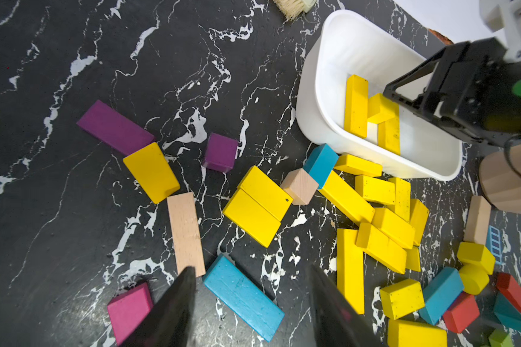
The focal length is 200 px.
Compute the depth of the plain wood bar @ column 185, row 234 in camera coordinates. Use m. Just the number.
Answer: 0.192
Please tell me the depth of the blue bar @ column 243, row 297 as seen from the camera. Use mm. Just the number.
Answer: 198
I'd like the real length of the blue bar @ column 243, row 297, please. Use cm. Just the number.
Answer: 9.0
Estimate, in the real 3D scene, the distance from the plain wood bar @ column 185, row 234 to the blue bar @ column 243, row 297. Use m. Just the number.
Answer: 0.082
